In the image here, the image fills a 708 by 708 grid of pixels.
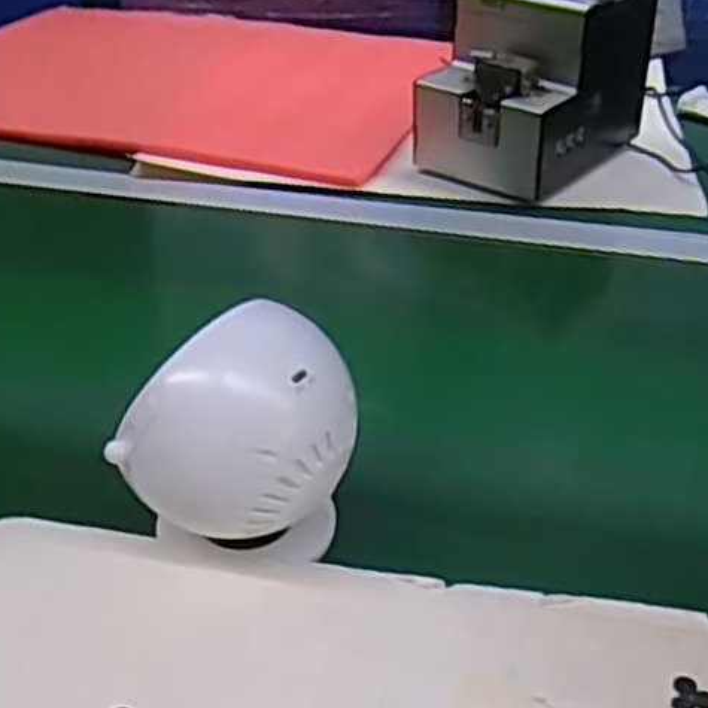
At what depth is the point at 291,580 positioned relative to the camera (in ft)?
1.525

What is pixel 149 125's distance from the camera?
1.025 metres

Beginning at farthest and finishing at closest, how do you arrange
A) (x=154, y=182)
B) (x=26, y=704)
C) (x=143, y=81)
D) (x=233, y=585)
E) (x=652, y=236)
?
(x=143, y=81) → (x=154, y=182) → (x=652, y=236) → (x=233, y=585) → (x=26, y=704)

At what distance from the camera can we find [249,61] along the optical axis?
3.822 ft

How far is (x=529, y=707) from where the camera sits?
1.318ft

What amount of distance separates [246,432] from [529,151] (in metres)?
0.462

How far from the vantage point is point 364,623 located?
44.0 centimetres

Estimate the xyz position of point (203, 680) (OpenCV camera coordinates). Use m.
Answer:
(-0.063, 0.137, 0.416)

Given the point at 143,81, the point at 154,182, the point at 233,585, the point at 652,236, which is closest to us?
the point at 233,585

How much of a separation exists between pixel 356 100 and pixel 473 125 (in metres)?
0.297

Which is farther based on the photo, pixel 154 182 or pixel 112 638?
pixel 154 182

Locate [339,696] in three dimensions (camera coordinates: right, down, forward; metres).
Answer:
(-0.006, 0.142, 0.408)

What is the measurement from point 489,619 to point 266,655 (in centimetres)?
10.0

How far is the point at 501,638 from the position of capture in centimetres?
43.0

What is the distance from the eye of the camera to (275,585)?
0.463 meters

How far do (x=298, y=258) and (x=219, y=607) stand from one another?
900 millimetres

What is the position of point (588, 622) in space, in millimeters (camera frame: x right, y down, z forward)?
(105, 120, 436)

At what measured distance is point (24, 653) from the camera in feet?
1.406

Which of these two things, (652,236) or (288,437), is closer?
(288,437)

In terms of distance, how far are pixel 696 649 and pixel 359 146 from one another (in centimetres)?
68.0

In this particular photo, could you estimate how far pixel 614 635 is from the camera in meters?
0.430

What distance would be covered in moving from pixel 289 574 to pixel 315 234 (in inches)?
34.63

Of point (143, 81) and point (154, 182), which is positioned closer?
point (154, 182)
